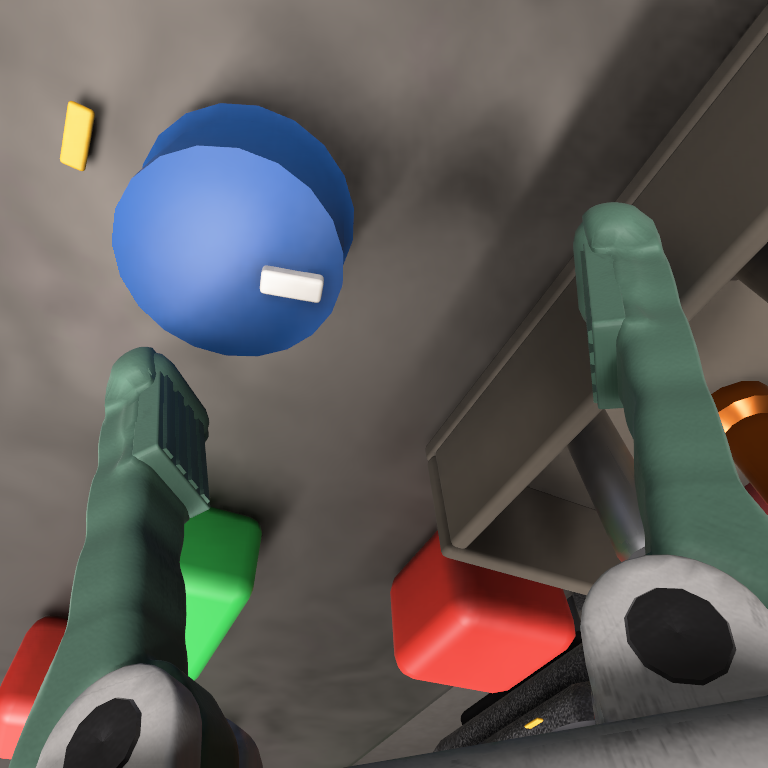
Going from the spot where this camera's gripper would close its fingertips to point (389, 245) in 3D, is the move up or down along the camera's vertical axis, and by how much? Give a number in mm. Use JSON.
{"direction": "up", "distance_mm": 27}

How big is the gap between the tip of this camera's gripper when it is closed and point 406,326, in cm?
4.3

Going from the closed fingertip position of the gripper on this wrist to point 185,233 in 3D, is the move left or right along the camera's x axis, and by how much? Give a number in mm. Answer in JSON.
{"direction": "left", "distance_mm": 40}

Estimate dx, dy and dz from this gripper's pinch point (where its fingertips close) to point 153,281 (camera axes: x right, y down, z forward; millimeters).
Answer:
(-50, -9, -14)

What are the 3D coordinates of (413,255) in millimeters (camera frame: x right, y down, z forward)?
(9, -39, 161)

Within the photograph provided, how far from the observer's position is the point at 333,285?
12.6 centimetres

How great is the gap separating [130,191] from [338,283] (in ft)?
0.16

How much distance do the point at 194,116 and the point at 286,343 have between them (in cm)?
5.8

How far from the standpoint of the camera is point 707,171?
4.80 inches

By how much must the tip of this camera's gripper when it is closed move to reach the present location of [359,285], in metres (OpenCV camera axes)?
(-0.005, -0.016, 0.031)

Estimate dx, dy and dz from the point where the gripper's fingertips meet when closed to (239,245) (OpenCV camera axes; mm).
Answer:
(-29, -16, -19)

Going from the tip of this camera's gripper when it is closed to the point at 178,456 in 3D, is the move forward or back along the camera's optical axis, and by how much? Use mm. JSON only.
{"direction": "back", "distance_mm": 23}

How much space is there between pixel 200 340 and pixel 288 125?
57 mm

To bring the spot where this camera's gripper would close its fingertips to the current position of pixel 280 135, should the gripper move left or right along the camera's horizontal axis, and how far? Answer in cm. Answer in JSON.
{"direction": "left", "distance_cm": 2.1}

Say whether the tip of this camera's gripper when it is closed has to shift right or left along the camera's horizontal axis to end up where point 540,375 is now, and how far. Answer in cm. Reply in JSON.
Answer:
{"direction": "right", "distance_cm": 4.9}

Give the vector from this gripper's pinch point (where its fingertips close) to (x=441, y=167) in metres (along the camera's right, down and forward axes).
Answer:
(0.019, -0.045, 0.010)

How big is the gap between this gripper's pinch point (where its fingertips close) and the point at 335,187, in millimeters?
37

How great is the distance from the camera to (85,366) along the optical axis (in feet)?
0.59

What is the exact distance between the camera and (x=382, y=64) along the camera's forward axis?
0.425 feet

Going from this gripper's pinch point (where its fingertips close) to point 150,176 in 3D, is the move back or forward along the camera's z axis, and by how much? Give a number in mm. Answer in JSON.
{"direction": "back", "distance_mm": 26}
